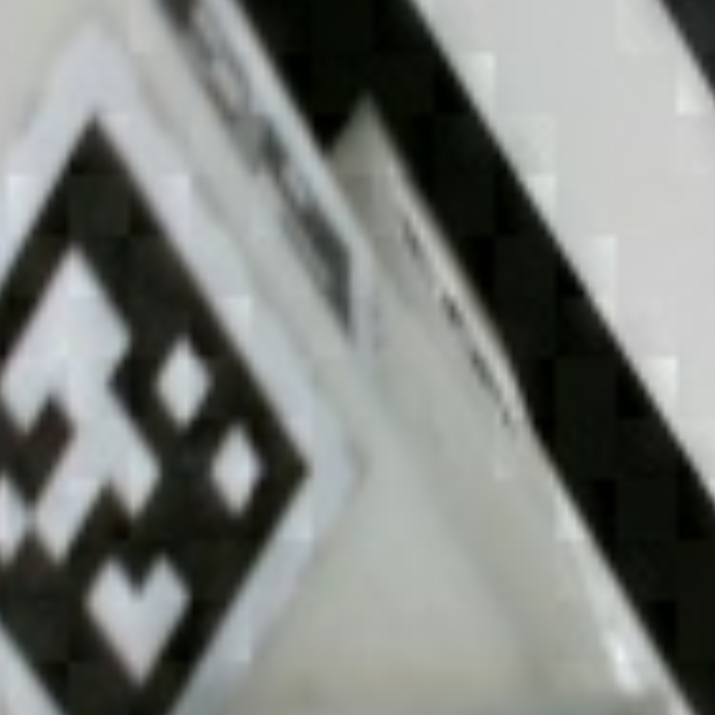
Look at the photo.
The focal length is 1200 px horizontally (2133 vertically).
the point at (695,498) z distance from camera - 0.19 m.
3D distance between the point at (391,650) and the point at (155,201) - 0.03 m.
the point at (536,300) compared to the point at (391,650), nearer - The point at (391,650).
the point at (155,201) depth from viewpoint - 0.09 m.
